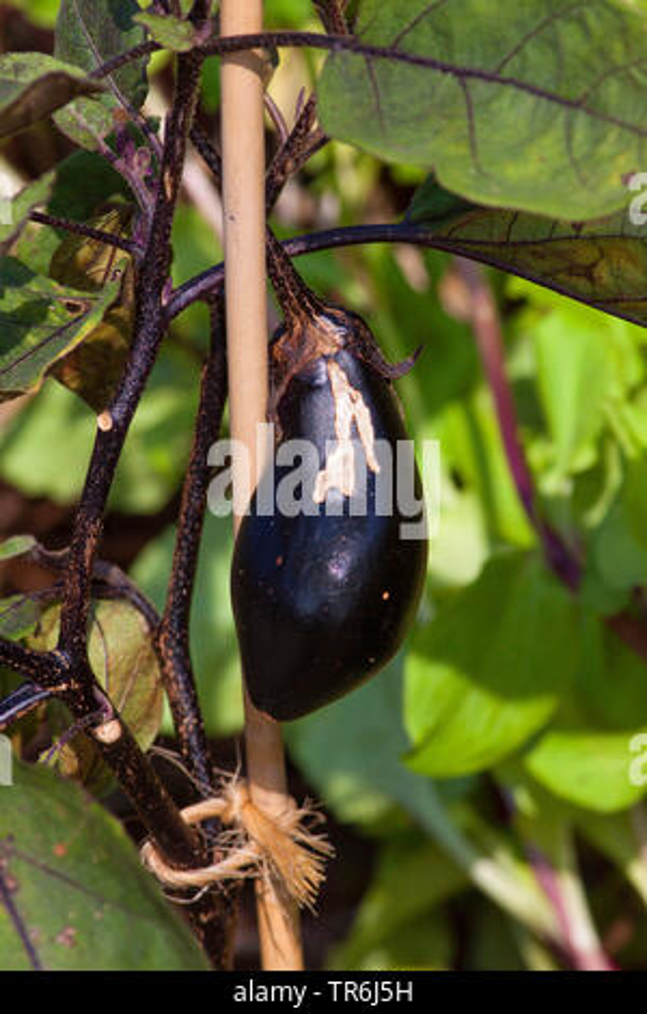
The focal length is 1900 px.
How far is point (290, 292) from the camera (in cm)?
63.1
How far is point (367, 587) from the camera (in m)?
0.616
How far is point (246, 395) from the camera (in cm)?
64.1
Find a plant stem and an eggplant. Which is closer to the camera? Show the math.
Plant stem: at (188, 564), depth ≈ 67.9 cm
Eggplant: at (326, 546), depth ≈ 61.2 cm
Comparison: 61.2 < 67.9
Closer to the camera: eggplant
